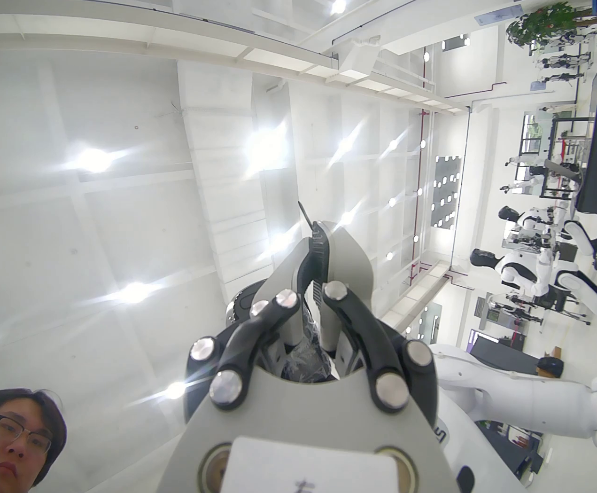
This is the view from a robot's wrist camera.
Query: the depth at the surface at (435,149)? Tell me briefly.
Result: Roughly 9.87 metres from the viewpoint.
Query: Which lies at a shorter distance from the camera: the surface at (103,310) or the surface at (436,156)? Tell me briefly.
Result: Should be the surface at (103,310).
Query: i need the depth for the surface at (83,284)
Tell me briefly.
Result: The depth is 3.46 metres.
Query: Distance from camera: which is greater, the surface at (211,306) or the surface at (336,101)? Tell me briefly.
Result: The surface at (336,101).
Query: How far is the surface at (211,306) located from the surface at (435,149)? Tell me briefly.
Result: Somewhere around 11.21 metres.
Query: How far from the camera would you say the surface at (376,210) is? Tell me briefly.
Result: About 7.94 metres.
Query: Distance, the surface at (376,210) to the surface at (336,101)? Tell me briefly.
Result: Close to 3.80 metres.
